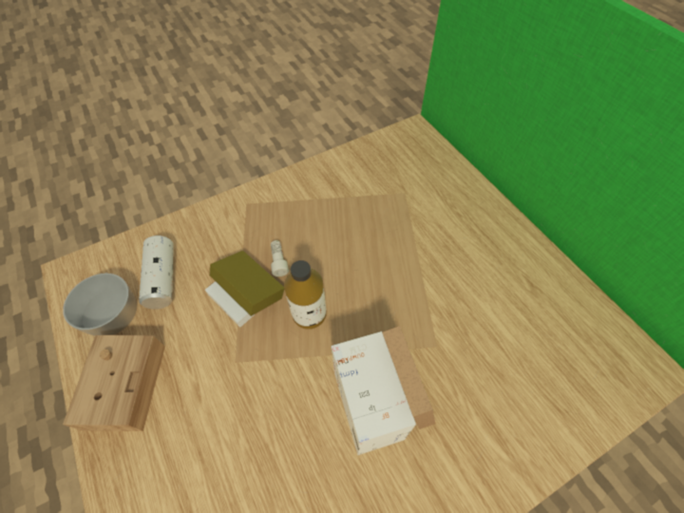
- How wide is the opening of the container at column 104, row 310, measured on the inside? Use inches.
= 4.1
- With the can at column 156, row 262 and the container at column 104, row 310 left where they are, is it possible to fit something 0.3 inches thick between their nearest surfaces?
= yes
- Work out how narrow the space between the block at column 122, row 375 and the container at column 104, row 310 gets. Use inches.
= 0.5
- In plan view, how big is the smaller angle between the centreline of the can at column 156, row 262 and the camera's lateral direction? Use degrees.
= 78
